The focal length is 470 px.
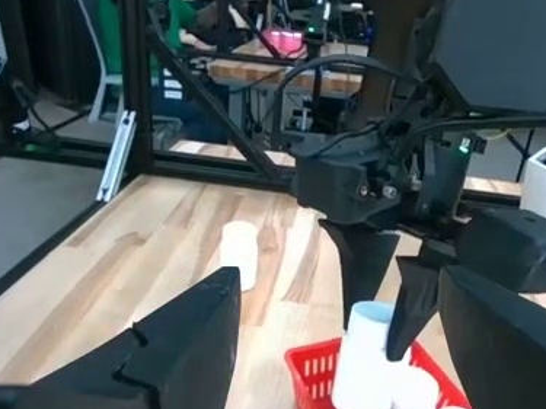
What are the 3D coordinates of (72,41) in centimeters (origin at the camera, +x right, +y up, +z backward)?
(-146.4, 119.4, -358.3)

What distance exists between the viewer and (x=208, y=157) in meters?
0.842

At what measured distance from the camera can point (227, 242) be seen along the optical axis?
0.515 meters

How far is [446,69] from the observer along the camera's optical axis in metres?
0.189

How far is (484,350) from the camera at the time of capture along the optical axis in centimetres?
8.4

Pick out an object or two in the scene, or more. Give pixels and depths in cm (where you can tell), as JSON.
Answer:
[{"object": "basket", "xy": [316, 380]}, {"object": "bottle", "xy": [363, 360], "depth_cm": 29.6}]

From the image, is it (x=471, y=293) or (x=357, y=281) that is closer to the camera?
(x=471, y=293)

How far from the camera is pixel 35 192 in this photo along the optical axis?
2532mm

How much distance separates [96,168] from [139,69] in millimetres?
192

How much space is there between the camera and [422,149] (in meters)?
0.249

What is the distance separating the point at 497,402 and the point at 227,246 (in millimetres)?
445

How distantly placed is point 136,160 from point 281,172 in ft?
0.790

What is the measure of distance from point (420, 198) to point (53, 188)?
2651 millimetres

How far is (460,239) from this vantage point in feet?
0.772

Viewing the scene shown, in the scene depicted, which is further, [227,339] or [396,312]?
[396,312]

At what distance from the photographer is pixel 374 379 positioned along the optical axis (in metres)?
0.298

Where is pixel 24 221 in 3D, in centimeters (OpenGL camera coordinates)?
(-114.4, -8.1, -226.2)

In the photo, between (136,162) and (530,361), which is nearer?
(530,361)
